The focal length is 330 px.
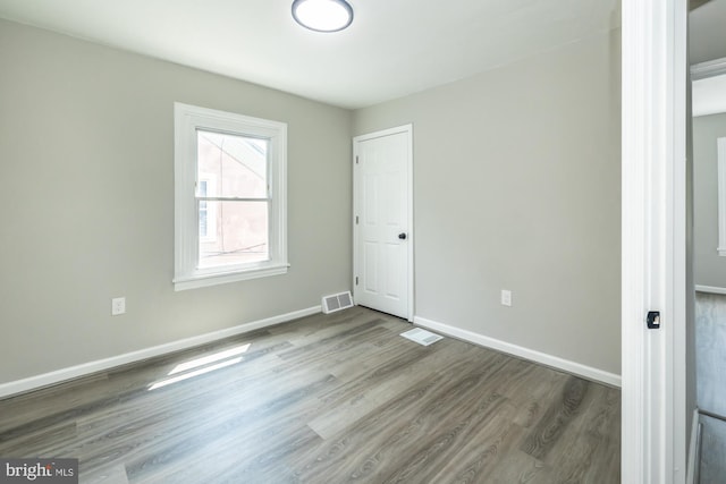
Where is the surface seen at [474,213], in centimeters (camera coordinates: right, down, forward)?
(104, -26, 305)

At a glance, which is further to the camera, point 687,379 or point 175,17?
point 175,17

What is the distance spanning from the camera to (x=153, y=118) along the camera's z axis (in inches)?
107

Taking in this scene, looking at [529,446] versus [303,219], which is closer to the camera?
[529,446]

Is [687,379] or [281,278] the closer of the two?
[687,379]

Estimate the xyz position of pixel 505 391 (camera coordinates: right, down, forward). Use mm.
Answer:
(981, 1032, 2264)

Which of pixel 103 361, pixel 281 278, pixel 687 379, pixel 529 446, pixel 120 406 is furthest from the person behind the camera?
pixel 281 278

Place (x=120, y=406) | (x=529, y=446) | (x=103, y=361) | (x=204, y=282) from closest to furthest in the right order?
1. (x=529, y=446)
2. (x=120, y=406)
3. (x=103, y=361)
4. (x=204, y=282)

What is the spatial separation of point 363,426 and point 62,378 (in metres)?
2.24

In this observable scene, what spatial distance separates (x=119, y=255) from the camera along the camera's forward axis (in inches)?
103

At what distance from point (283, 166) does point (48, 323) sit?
231 cm

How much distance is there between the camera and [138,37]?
7.87 feet

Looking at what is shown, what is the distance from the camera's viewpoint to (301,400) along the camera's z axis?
216cm

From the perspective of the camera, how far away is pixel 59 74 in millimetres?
2324

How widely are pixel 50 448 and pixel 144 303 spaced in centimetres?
118

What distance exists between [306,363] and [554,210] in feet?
7.59

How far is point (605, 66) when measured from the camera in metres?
2.30

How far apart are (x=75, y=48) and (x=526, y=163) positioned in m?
3.52

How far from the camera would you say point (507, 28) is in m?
2.28

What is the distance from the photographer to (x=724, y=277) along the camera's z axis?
4270 millimetres

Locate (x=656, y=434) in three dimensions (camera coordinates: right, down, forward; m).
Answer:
(0.85, 0.56, 0.96)

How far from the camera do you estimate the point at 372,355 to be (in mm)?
2818

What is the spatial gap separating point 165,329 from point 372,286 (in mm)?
2206
